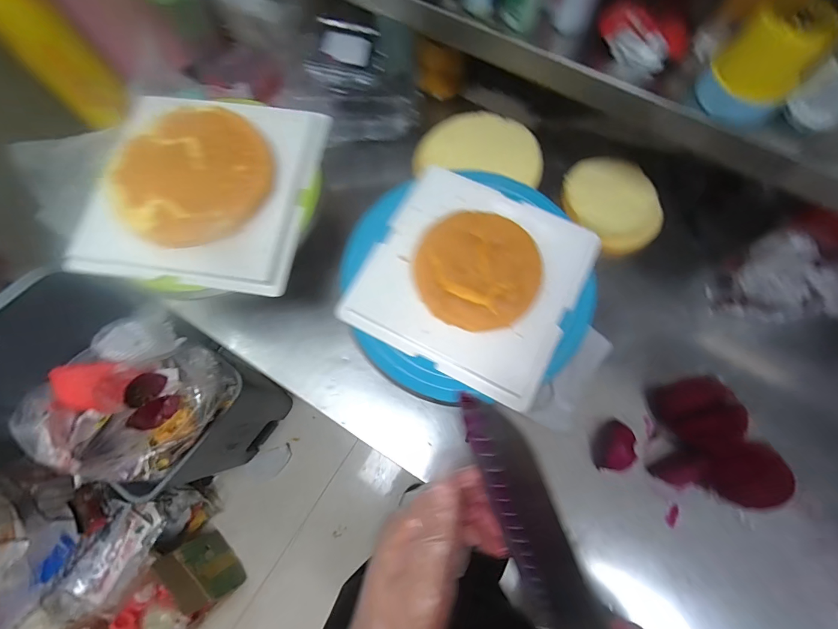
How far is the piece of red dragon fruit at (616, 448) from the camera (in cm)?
50.1
